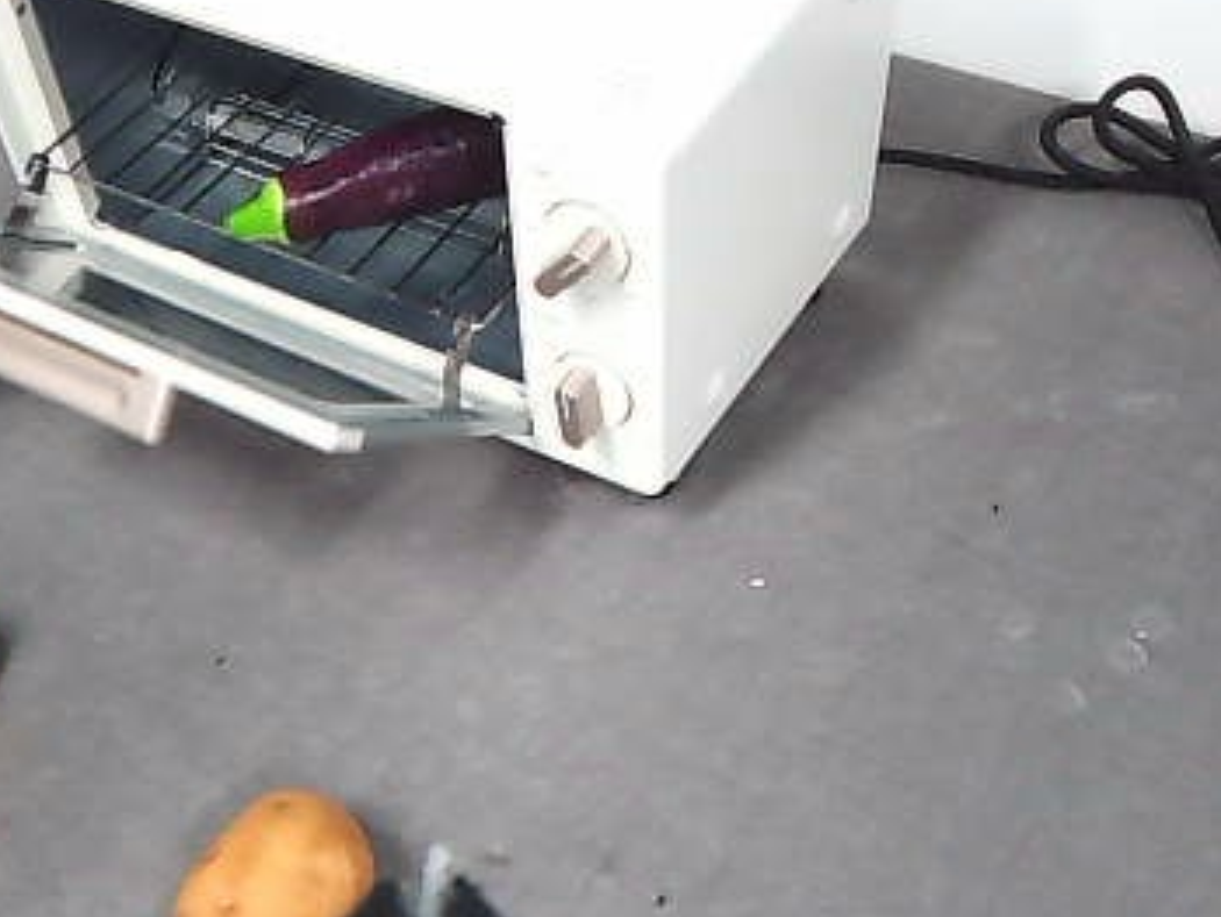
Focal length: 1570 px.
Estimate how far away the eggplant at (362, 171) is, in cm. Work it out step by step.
True size ≈ 3.6 cm
Opposite edges: (354, 141), (376, 225)
Apparent size = √((376 - 354)² + (225 - 141)²) = 87 px
Distance = focal length × true size / apparent size = 1570 × 3.6 / 87 = 65.0 cm
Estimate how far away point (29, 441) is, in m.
0.76
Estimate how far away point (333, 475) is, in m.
0.73
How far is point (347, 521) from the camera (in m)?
0.71
